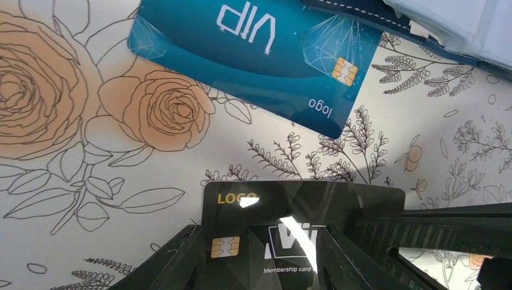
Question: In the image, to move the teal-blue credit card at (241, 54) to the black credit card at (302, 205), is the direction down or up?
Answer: down

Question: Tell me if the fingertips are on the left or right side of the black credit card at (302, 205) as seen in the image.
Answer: left

